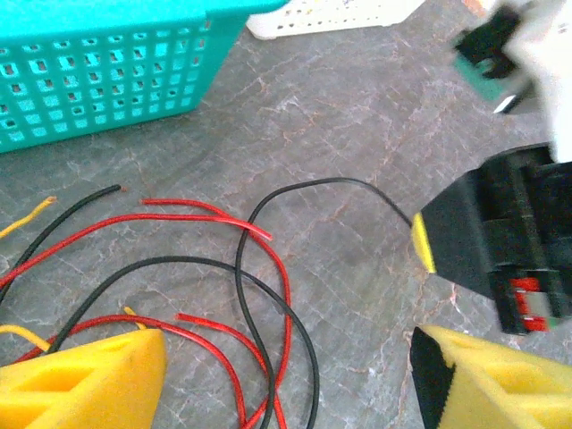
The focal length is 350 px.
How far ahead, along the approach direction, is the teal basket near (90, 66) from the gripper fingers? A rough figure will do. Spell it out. Ten centimetres
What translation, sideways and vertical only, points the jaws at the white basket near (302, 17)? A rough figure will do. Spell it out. Right by one centimetre; up by nine centimetres
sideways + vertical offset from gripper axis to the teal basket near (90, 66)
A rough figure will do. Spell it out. Left by nine centimetres; up by six centimetres
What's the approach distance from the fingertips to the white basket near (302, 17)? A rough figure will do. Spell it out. Twenty-seven centimetres
